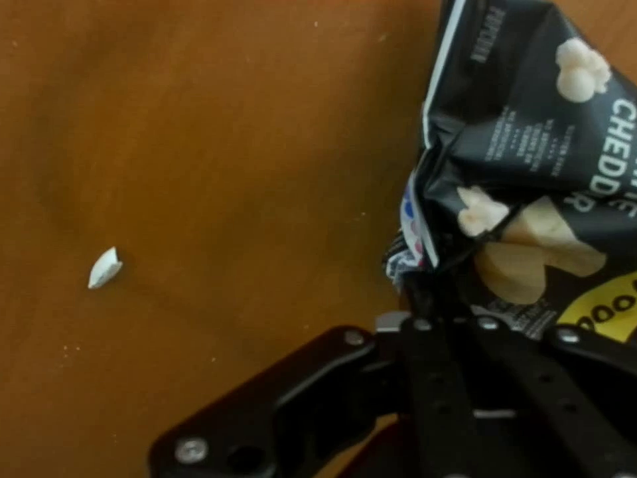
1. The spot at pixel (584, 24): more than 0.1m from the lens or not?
Yes.
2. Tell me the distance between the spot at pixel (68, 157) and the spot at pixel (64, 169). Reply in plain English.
Around 0.004m, point to point.
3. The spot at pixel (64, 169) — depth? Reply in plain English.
It's roughly 0.131m from the lens.
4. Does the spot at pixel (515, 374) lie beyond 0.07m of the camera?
Yes.
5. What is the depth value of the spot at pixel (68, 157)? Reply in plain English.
That's 0.131m.
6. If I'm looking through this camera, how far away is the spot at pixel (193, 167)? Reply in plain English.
The spot at pixel (193, 167) sits about 0.143m away.
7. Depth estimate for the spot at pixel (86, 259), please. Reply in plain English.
Roughly 0.142m.
